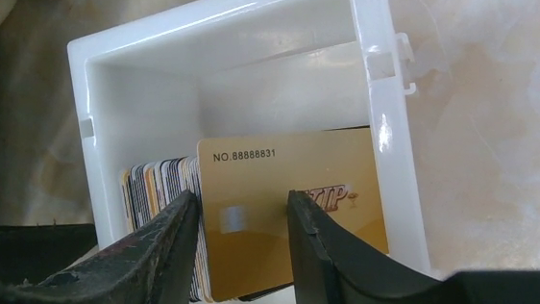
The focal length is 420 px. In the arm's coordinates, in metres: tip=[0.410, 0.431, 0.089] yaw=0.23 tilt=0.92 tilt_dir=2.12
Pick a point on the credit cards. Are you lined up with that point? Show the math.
Credit cards: pixel (159, 186)
Spot straight below the gripper: (244, 197)
Offset right in the image ≈ -0.033 m
Offset up in the image ≈ 0.003 m
Image right, in the arm's axes = (cos(yaw), sin(yaw)) = (cos(0.23), sin(0.23)) = (0.974, 0.228)
Image up, in the arm's axes = (-sin(yaw), cos(yaw)) = (-0.228, 0.974)
Move = offset right × image right + offset up × image up = -0.033 × (0.974, 0.228) + 0.003 × (-0.228, 0.974) = (-0.033, -0.005) m
Target = tip + move = (0.410, 0.431) + (-0.033, -0.005) = (0.377, 0.426) m
Distance to move = √((-0.033)² + (-0.005)²) = 0.033 m
Lined up (within 0.02 m)? 0.033 ≥ 0.02, so no
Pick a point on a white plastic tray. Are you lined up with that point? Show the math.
White plastic tray: pixel (233, 16)
Spot straight below the gripper: (244, 197)
Offset right in the image ≈ 0.000 m
Offset up in the image ≈ 0.062 m
Image right, in the arm's axes = (cos(yaw), sin(yaw)) = (cos(0.23), sin(0.23)) = (0.974, 0.228)
Image up, in the arm's axes = (-sin(yaw), cos(yaw)) = (-0.228, 0.974)
Move = offset right × image right + offset up × image up = 0.000 × (0.974, 0.228) + 0.062 × (-0.228, 0.974) = (-0.014, 0.060) m
Target = tip + move = (0.410, 0.431) + (-0.014, 0.060) = (0.396, 0.491) m
Distance to move = √((-0.014)² + 0.060²) = 0.062 m
Lined up (within 0.02 m)? 0.062 ≥ 0.02, so no
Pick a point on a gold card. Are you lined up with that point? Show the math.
Gold card: pixel (338, 200)
Spot straight below the gripper: (244, 197)
Offset right in the image ≈ 0.029 m
Offset up in the image ≈ -0.002 m
Image right, in the arm's axes = (cos(yaw), sin(yaw)) = (cos(0.23), sin(0.23)) = (0.974, 0.228)
Image up, in the arm's axes = (-sin(yaw), cos(yaw)) = (-0.228, 0.974)
Move = offset right × image right + offset up × image up = 0.029 × (0.974, 0.228) + (-0.002) × (-0.228, 0.974) = (0.029, 0.005) m
Target = tip + move = (0.410, 0.431) + (0.029, 0.005) = (0.439, 0.436) m
Distance to move = √(0.029² + 0.005²) = 0.029 m
Lined up (within 0.02 m)? 0.029 ≥ 0.02, so no
